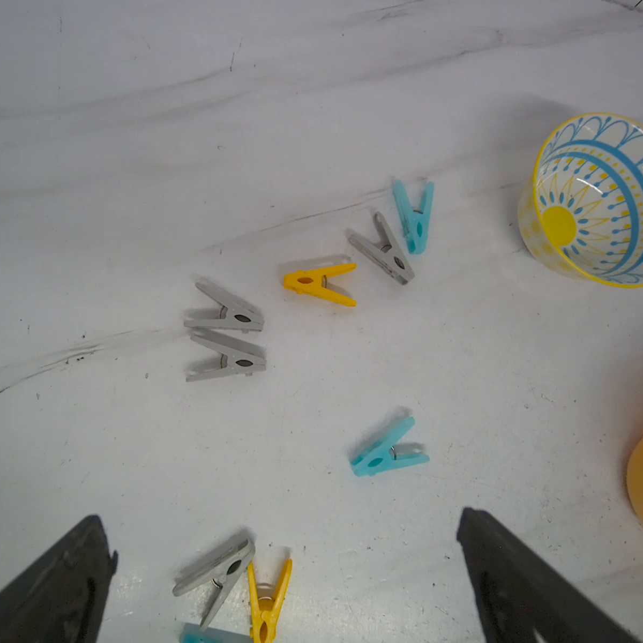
TCP aim correction toward the yellow peg at x=263, y=606:
Left 0.6 cm, down 17.2 cm.
the yellow peg at x=263, y=606 along-axis offset from the gripper tips:
6.9 cm.
fingertip centering move for the grey peg at x=384, y=253:
Right 8.7 cm, up 0.7 cm.
